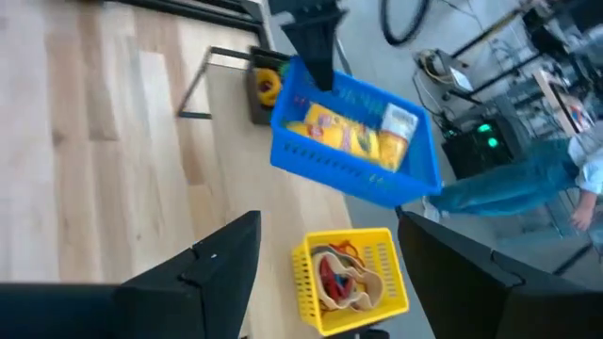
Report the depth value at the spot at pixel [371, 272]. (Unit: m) 0.429
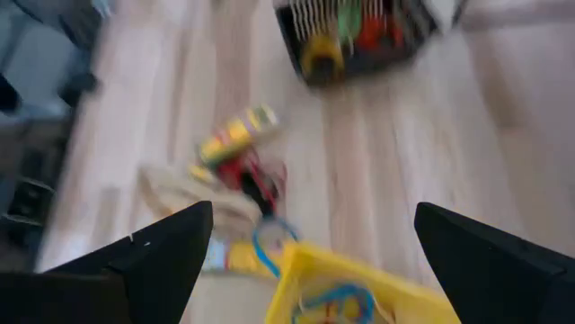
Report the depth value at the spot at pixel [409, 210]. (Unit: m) 0.285
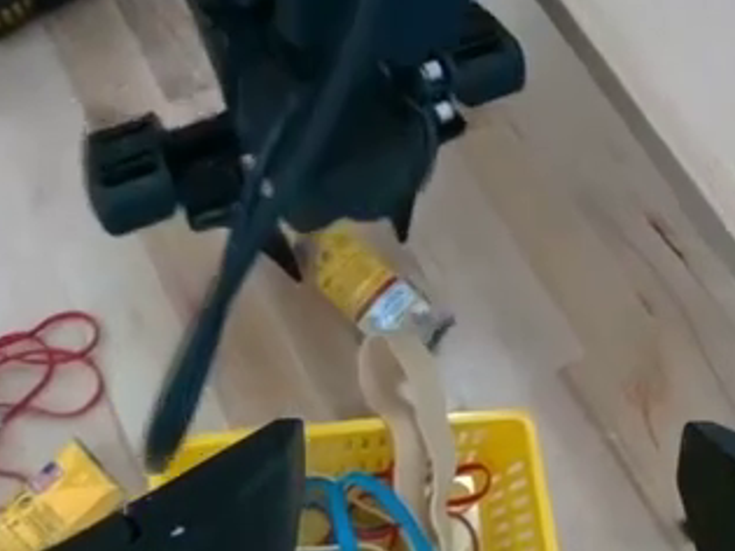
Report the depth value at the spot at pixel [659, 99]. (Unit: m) 0.271
